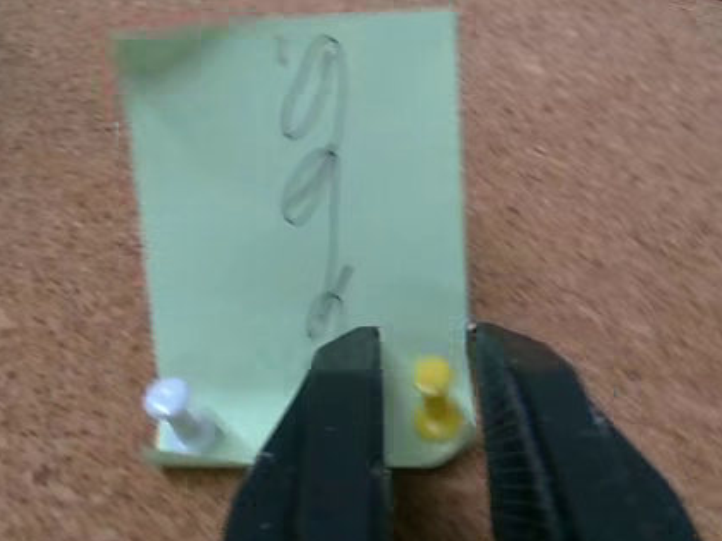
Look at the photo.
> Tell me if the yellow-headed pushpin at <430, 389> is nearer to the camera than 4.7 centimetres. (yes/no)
no
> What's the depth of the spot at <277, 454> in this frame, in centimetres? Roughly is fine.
About 7 centimetres.
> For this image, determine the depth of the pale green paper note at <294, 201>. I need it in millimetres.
Somewhere near 105 millimetres.
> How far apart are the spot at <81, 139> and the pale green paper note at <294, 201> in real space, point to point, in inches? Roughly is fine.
Approximately 3 inches.
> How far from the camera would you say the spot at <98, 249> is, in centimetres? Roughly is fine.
13 centimetres from the camera.
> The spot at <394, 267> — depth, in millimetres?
Looks like 106 millimetres.
